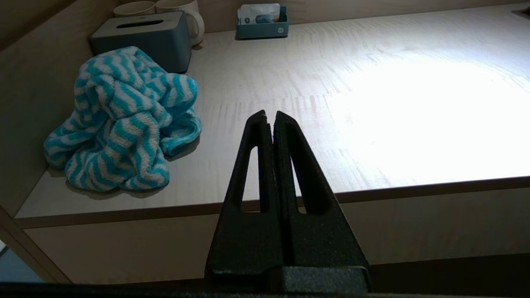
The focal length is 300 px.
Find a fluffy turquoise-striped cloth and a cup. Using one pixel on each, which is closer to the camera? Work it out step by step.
Fluffy turquoise-striped cloth: at (132, 123), depth ≈ 33.4 cm
Cup: at (132, 9), depth ≈ 63.6 cm
Compare the depths: 33.4 < 63.6
Answer: fluffy turquoise-striped cloth
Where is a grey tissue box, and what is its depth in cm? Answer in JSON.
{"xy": [155, 32], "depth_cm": 51.6}
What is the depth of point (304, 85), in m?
0.507
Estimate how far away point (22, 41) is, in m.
0.371
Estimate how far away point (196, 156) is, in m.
0.392
